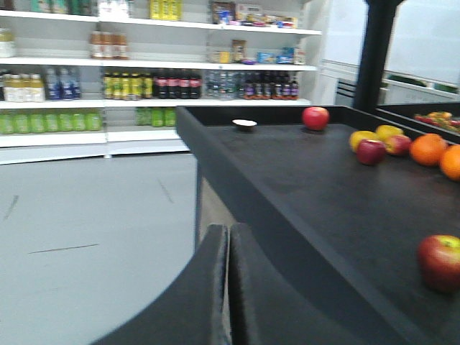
open gripper how much for the red apple seen at column 315, row 116? It's about 10 cm across.
